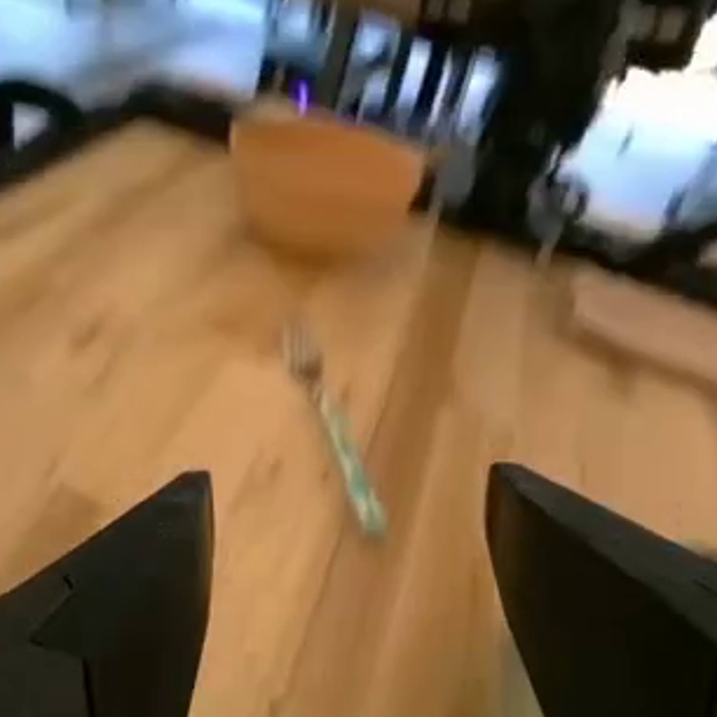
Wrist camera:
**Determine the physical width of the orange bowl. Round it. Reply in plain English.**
The span of the orange bowl from edge to edge is 13 cm.

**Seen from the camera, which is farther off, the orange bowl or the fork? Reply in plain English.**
Between the fork and the orange bowl, the one that lies farther from the camera is the orange bowl.

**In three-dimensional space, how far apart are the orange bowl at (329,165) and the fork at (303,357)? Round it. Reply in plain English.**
A string stretched from the orange bowl at (329,165) to the fork at (303,357) would measure 22 cm.

